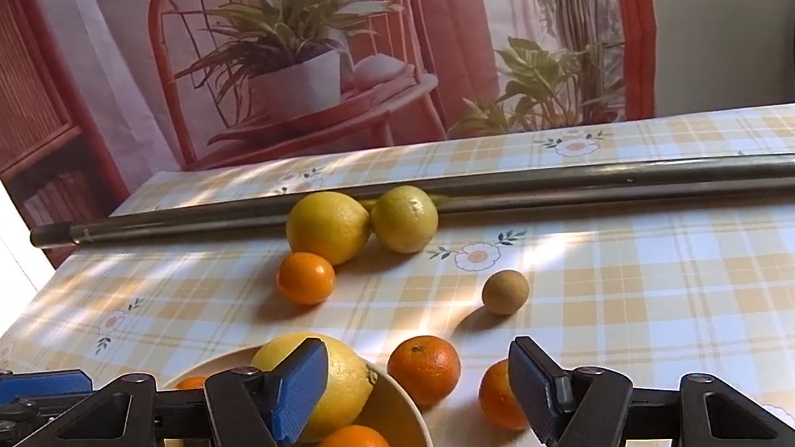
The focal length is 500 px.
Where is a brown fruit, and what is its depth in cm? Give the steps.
Position in the image: (506, 292)
Edges: (486, 311), (523, 274)
Size in pixels = √((523 − 486)² + (311 − 274)²) = 52 px
Physical size ≈ 3.0 cm
Distance = focal length × physical size / size in pixels = 500 × 3.0 / 52 = 28.8 cm
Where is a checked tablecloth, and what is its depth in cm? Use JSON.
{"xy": [708, 298], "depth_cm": 25.4}
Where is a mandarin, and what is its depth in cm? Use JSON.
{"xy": [307, 278], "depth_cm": 32.7}
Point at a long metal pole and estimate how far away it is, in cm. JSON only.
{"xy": [574, 184], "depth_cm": 34.5}
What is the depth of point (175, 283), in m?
0.41
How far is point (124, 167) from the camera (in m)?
0.68
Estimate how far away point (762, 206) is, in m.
0.30
